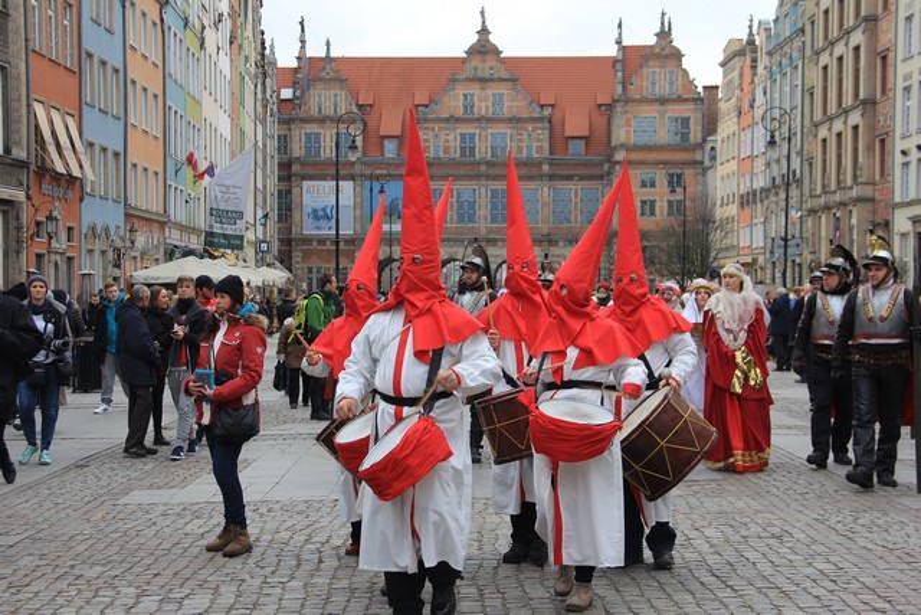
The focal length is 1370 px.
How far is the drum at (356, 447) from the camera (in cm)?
702.3
